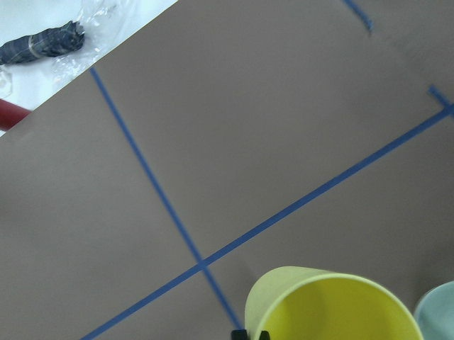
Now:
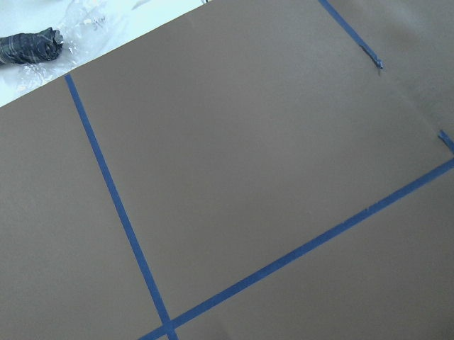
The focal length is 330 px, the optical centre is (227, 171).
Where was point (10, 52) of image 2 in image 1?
[42, 49]
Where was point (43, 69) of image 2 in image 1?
[72, 60]
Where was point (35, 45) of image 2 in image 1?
[61, 39]
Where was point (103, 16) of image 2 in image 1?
[114, 3]
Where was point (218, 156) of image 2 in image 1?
[228, 127]
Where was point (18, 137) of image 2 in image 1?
[64, 127]
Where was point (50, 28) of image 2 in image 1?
[71, 21]
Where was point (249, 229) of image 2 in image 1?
[259, 187]
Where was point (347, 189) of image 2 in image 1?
[341, 146]
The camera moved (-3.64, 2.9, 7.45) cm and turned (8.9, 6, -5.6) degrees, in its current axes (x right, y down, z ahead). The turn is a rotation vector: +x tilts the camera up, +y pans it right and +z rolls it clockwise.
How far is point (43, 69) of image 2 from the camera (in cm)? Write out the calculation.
Same point in image 1: (72, 60)
Lens distortion: small
With the camera's turn undone = (72, 60) rotated by (-8.9, -6, 5.6) degrees = (45, 94)
Disparity in y = 94 - 69 = 25 px
Pixels from centre = 94 - 171 = -77 px
Depth = (focal length * move down - pixels from centre * move ahead) / disparity = (330 * 2.9 - (-77) * 7.45) / 25 = (957 - (-573.65)) / 25 = 1530.65 / 25 = 61.2 cm
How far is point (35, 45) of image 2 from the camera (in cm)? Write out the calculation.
Same point in image 1: (61, 39)
Lens distortion: small
With the camera's turn undone = (61, 39) rotated by (-8.9, -6, 5.6) degrees = (37, 73)
Disparity in y = 73 - 45 = 28 px
Pixels from centre = 73 - 171 = -98 px
Depth = (focal length * move down - pixels from centre * move ahead) / disparity = (330 * 2.9 - (-98) * 7.45) / 28 = (957 - (-730.1)) / 28 = 1687.1 / 28 = 60.3 cm
